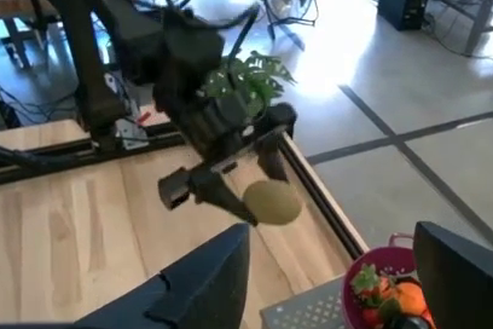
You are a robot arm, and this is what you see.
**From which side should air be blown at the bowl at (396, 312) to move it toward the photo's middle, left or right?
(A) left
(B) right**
(B) right

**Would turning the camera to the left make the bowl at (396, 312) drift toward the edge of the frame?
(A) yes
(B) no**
(A) yes

